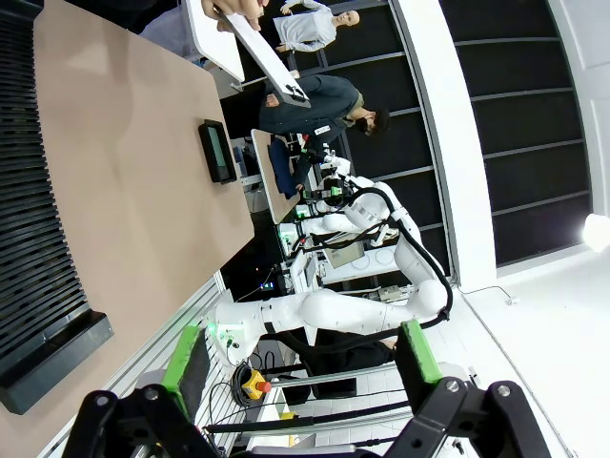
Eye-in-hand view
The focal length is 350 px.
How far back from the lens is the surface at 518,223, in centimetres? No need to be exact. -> The surface at 518,223 sits about 458 centimetres away.
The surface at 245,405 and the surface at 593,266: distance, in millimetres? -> Roughly 5354 millimetres.
